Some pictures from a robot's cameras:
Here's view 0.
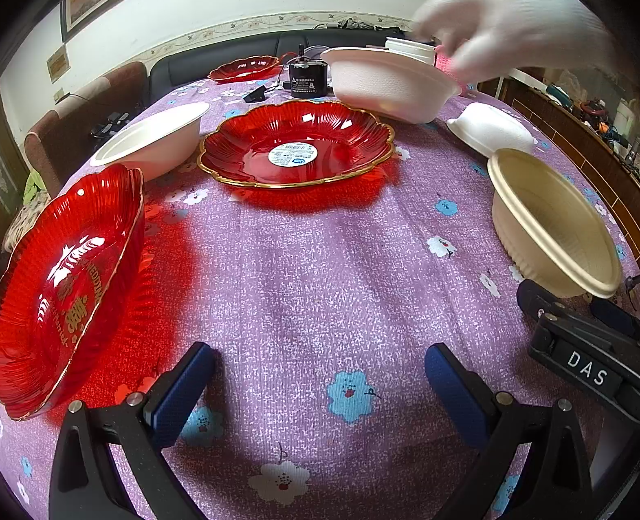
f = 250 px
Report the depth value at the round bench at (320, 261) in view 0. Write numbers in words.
Fourteen centimetres.
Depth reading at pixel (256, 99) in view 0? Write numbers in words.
Thirty-two centimetres.
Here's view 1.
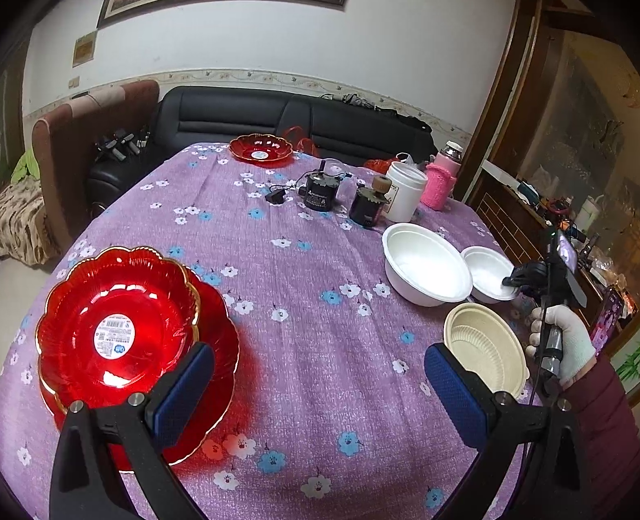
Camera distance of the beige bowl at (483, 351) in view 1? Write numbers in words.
Twenty-nine centimetres.
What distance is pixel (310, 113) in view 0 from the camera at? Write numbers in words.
Twenty-three centimetres.
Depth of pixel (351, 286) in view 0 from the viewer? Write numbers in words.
Thirteen centimetres.
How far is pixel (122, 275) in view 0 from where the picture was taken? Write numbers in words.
Nine centimetres.
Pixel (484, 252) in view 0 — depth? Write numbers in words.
Fifteen centimetres.
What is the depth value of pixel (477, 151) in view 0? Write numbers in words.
Twenty-two centimetres.
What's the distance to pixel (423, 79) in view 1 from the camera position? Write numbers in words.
One hundred thirty-one centimetres.
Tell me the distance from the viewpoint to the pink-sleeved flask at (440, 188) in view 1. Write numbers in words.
Fifty-six centimetres.
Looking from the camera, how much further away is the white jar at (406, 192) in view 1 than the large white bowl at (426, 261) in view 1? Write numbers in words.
Six centimetres.
